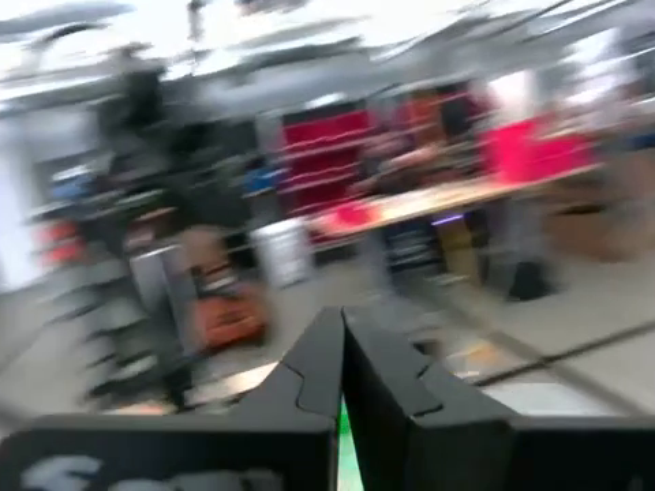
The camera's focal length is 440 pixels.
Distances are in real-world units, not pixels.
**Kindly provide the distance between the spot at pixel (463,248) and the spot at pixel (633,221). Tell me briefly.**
Approximately 125 centimetres.

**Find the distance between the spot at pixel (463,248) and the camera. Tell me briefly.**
Roughly 342 centimetres from the viewpoint.

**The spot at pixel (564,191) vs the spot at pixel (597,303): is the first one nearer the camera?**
Nope.

